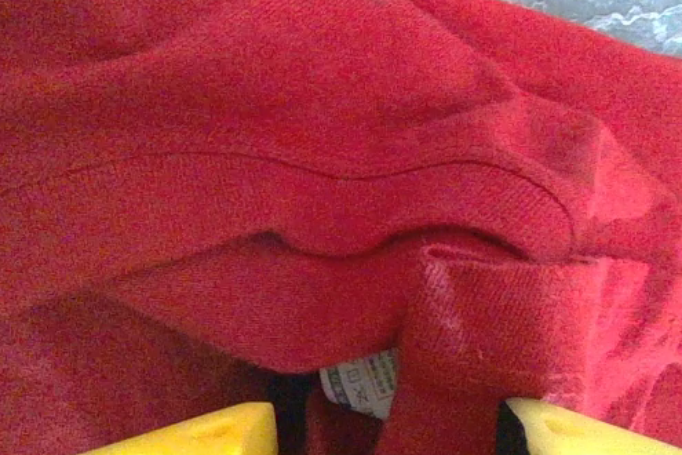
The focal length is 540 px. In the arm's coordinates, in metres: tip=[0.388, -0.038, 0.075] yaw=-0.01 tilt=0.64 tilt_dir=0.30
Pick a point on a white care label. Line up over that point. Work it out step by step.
White care label: at (365, 383)
Spot straight below the gripper: (332, 380)
Error right in the picture ≈ 0.006 m
Error up in the picture ≈ -0.001 m
Picture right, in the arm's axes = (cos(yaw), sin(yaw)) = (cos(-0.01), sin(-0.01)) = (1.000, -0.010)
Picture up, in the arm's axes = (-sin(yaw), cos(yaw)) = (0.010, 1.000)
Move = error right · picture right + error up · picture up = 0.006 · (1.000, -0.010) + (-0.001) · (0.010, 1.000) = (0.006, -0.001) m
Goal = tip + move = (0.388, -0.038) + (0.006, -0.001) = (0.394, -0.039) m
Length of the move = √(0.006² + (-0.001)²) = 0.006 m
Lined up before the move (within 0.02 m)? 0.006 < 0.02, so yes
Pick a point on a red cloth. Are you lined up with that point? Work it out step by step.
Red cloth: at (290, 101)
Spot straight below the gripper: (332, 380)
Error right in the picture ≈ 0.002 m
Error up in the picture ≈ 0.054 m
Picture right, in the arm's axes = (cos(yaw), sin(yaw)) = (cos(-0.01), sin(-0.01)) = (1.000, -0.010)
Picture up, in the arm's axes = (-sin(yaw), cos(yaw)) = (0.010, 1.000)
Move = error right · picture right + error up · picture up = 0.002 · (1.000, -0.010) + 0.054 · (0.010, 1.000) = (0.003, 0.054) m
Goal = tip + move = (0.388, -0.038) + (0.003, 0.054) = (0.391, 0.016) m
Length of the move = √(0.003² + 0.054²) = 0.054 m
Lined up (within 0.02 m)? 0.054 ≥ 0.02, so no
